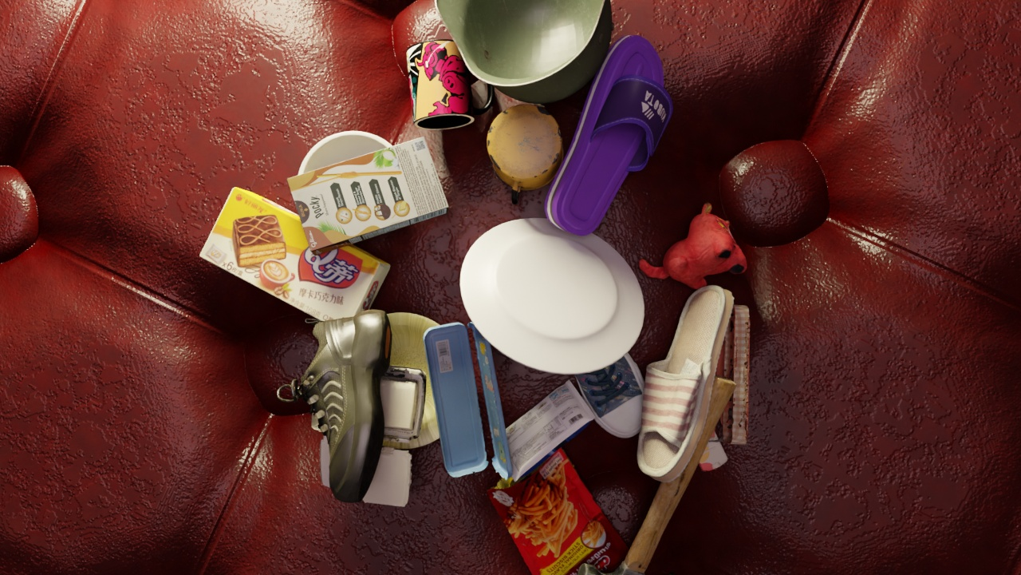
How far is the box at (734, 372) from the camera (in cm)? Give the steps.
Opposite edges: (735, 304), (732, 443)
True size across the line of sight: about 18.3 cm
Size in pixels = sqrt((735 - 732)^2 + (443 - 304)^2) = 139 px
Focal length: about 730 px
Distance = focal length * true size / size in pixels = 730 * 18.3 / 139 = 96.1 cm
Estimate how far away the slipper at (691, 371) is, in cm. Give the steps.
Opposite edges: (702, 287), (656, 480)
True size across the line of sight: about 25.2 cm
Size in pixels = sqrt((702 - 656)^2 + (480 - 287)^2) = 198 px
Distance = focal length * true size / size in pixels = 730 * 25.2 / 198 = 92.9 cm
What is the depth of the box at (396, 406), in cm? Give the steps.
Opposite edges: (391, 367), (391, 506)
True size across the line of sight: about 18.4 cm
Size in pixels = 506 - 367 = 139 px
Distance = focal length * true size / size in pixels = 730 * 18.4 / 139 = 96.6 cm
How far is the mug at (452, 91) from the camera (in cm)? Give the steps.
Opposite edges: (448, 40), (448, 129)
True size across the line of sight: about 12.1 cm
Size in pixels = 129 - 40 = 89 px
Distance = focal length * true size / size in pixels = 730 * 12.1 / 89 = 99.2 cm
